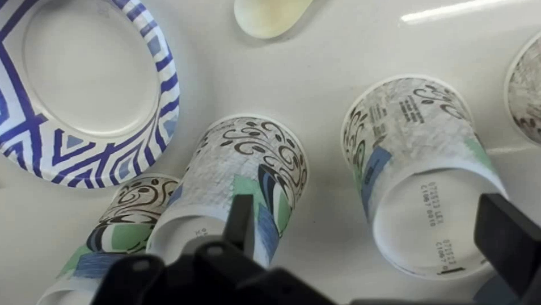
1. Give me the range from the camera to the point at (345, 121). I need it in centimeters.
approximately 28.4 cm
2. Give me the range from the camera to the point at (102, 207). I need it in centimeters.
approximately 35.0 cm
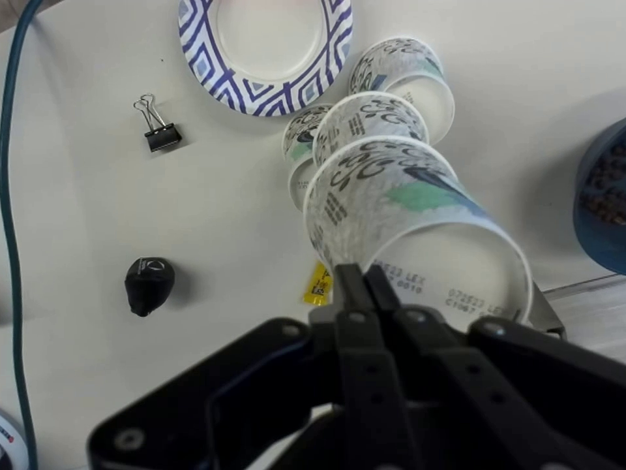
3. Give me the range from the camera to the point at (195, 102). I need it in centimeters.
approximately 48.0 cm
4. Give me the range from the camera to the point at (160, 378). I need it in centimeters.
approximately 66.5 cm
